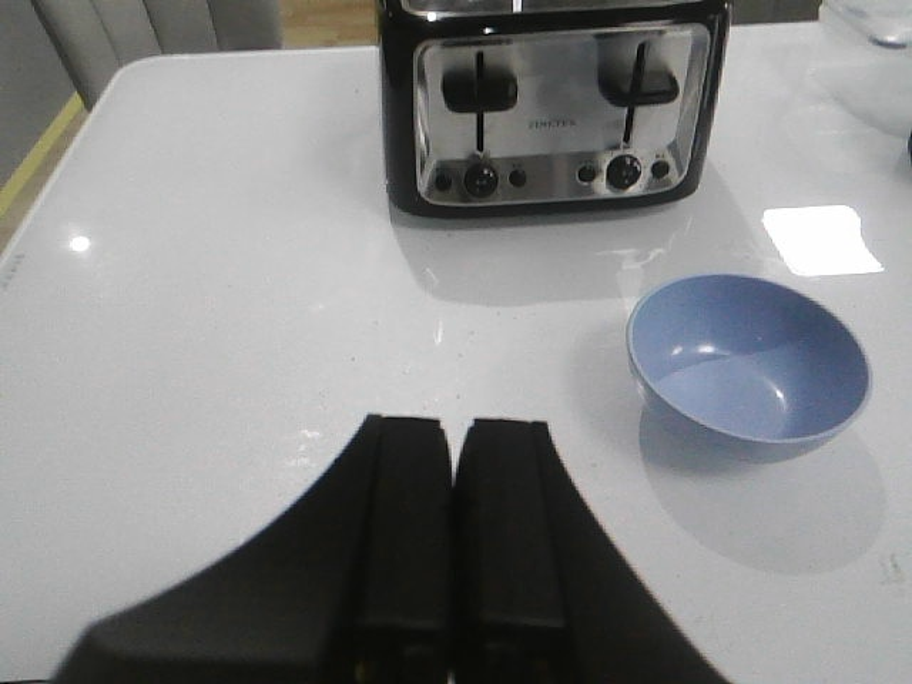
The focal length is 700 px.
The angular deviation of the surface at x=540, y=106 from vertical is 0°.
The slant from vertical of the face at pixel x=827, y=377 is 24°.
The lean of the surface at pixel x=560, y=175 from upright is 22°.
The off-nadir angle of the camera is 43°.
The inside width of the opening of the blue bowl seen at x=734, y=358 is 12.8 cm.
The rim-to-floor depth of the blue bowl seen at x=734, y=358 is 5.3 cm.
